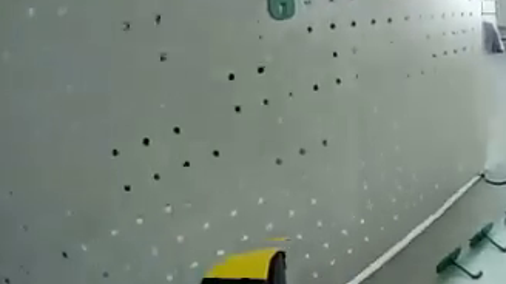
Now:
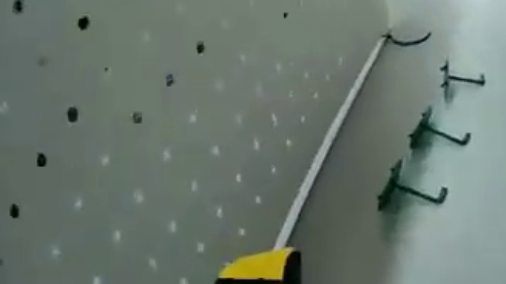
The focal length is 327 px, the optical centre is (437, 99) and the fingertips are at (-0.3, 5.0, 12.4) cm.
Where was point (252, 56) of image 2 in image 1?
[365, 162]
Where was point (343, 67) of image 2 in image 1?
[436, 191]
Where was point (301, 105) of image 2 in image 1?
[396, 208]
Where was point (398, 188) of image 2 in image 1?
[453, 264]
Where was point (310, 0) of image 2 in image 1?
[421, 128]
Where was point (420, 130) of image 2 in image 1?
[480, 236]
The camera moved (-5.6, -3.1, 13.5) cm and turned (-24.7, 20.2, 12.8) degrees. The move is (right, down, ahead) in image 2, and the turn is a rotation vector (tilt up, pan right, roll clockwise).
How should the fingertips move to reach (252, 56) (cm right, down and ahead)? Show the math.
Same point in image 1: (365, 162)
Lens distortion: too large to triangulate
Depth by eye ≈ 18.1 cm
Right of the camera ≈ -11.7 cm
Down from the camera ≈ -2.7 cm
From the fingertips = (right, down, depth) − fingertips = (-11.7, -2.7, 18.1) − (-0.3, 5.0, 12.4) = (-11.4, -7.7, 5.7) cm
If I closed now, would that point be between the fingertips? no
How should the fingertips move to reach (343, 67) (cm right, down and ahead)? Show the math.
Same point in image 1: (436, 191)
Lens distortion: too large to triangulate
Depth by eye ≈ 30.8 cm
Right of the camera ≈ -9.2 cm
Down from the camera ≈ -3.1 cm
From the fingertips = (right, down, depth) − fingertips = (-9.2, -3.1, 30.8) − (-0.3, 5.0, 12.4) = (-8.9, -8.1, 18.4) cm
If I closed now, would that point be between the fingertips? no
